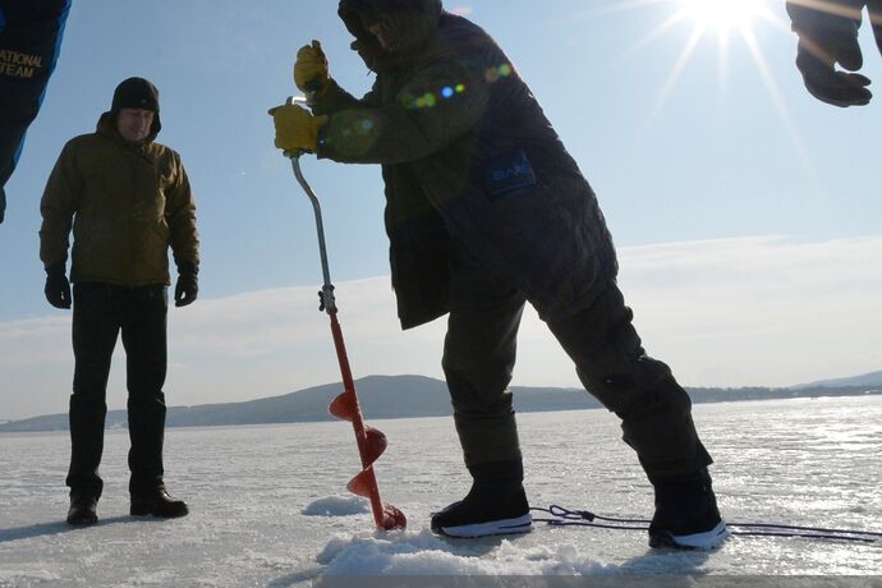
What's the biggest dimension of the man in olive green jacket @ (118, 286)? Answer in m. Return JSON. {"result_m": 1.673}
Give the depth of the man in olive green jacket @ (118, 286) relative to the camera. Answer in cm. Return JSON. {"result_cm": 375.6}
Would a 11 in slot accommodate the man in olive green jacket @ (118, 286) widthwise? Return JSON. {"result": false}
